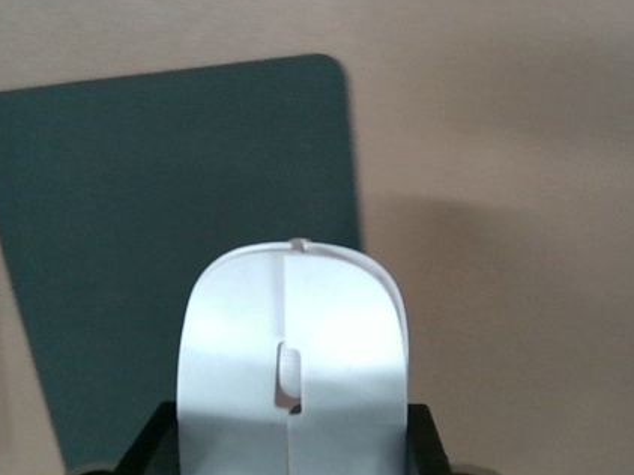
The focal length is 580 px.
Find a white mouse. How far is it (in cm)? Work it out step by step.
Pixel: (292, 360)
Opposite edges: (178, 411), (406, 411)
Apparent size = 406 − 178 = 228 px
Real size ≈ 5.6 cm
Distance from the camera = focal length × real size / apparent size = 580 × 5.6 / 228 = 14.2 cm
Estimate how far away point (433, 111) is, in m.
0.207
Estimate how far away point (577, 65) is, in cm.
19.4
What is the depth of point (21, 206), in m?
0.246
